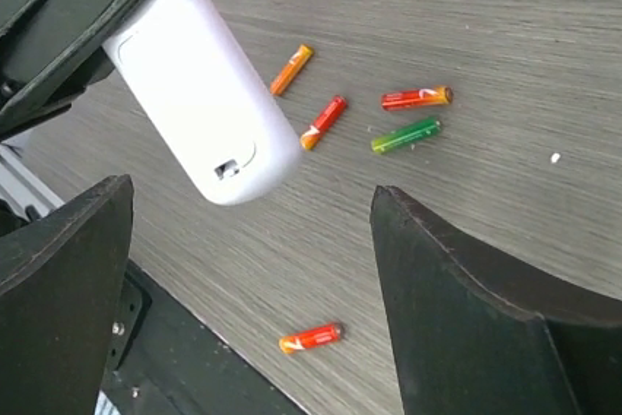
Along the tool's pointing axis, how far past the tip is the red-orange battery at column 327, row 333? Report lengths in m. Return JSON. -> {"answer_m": 0.041}
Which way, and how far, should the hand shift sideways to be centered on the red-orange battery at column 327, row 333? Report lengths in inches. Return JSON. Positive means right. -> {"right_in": 1.7}
